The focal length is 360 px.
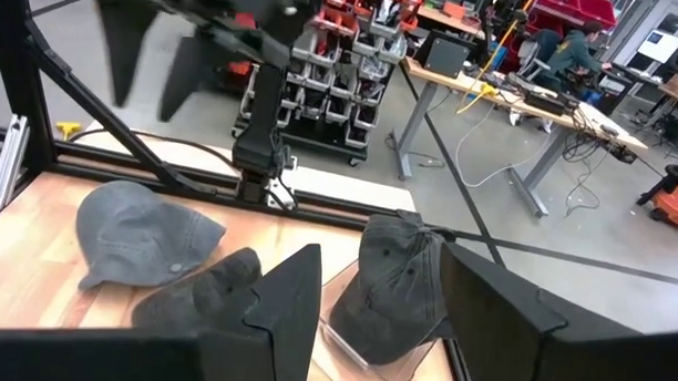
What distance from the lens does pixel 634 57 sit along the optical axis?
14.998ft

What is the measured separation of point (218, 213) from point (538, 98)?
2.391 metres

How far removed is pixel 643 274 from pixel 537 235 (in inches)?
34.24

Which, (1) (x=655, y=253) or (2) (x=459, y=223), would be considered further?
(1) (x=655, y=253)

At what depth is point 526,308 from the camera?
6.4cm

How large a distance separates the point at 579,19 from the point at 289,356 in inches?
226.73

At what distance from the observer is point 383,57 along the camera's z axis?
7.017 ft

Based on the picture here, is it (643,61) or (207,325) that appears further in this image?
(643,61)

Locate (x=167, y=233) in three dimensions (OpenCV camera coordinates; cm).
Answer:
(-27.0, 6.8, 56.2)

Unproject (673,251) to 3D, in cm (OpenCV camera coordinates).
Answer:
(293.3, 53.9, 303.4)

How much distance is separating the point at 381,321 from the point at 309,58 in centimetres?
194.5

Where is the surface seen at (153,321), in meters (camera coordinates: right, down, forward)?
(-0.238, 0.169, 0.454)

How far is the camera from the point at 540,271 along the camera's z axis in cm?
229.3

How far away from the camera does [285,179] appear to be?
801mm

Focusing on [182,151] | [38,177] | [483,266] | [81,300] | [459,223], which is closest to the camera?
[483,266]

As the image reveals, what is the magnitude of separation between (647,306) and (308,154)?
2523 millimetres

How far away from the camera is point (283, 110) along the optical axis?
2.371 metres

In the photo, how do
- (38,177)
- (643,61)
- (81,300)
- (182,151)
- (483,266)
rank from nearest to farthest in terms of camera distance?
(483,266)
(81,300)
(38,177)
(182,151)
(643,61)

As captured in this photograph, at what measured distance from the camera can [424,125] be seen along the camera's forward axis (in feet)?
11.711

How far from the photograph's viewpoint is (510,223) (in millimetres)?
2634

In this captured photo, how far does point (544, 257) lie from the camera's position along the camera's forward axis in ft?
7.958

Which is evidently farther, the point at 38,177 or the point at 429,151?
the point at 429,151

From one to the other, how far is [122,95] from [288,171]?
0.577 meters
